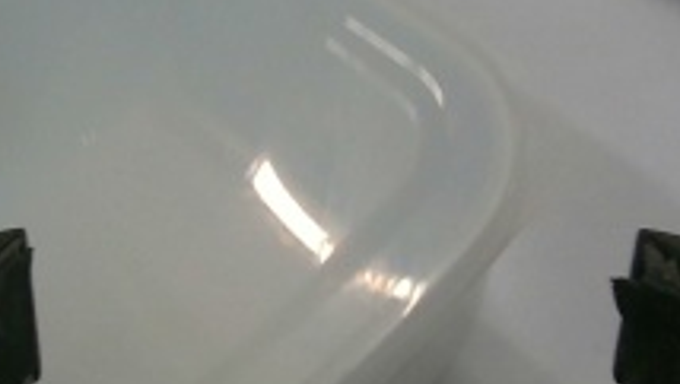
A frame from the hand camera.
1. what is distance of the spot at x=195, y=61 to the camera
212 millimeters.
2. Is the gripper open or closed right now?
It's open.
3. Report the depth value at the spot at x=611, y=147.
178 millimeters.
4. Who's closer to the camera, the spot at x=185, y=11 or the container at pixel x=150, y=204?
The container at pixel x=150, y=204.
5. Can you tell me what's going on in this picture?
This is a close, slightly blurry view of a pale, translucent, shiny object on a light grey surface. Bright reflections of light show on it, and two dark gripper fingertips are visible at the left and right edges.
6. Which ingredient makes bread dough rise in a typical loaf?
Yeast
7. Which one's further back, the spot at x=131, y=87 or the spot at x=652, y=144?
The spot at x=131, y=87.
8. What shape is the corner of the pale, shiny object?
The corner is smoothly rounded.
